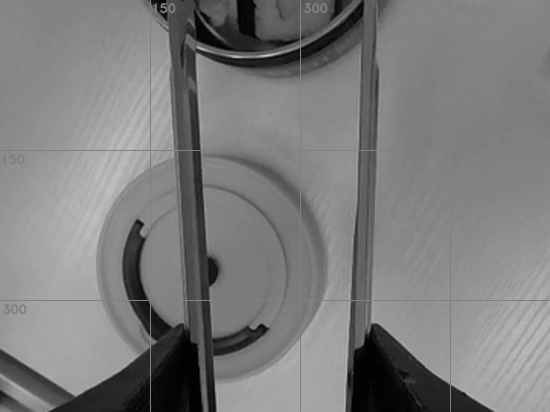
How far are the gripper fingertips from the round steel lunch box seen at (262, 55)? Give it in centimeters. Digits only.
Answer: 14.0
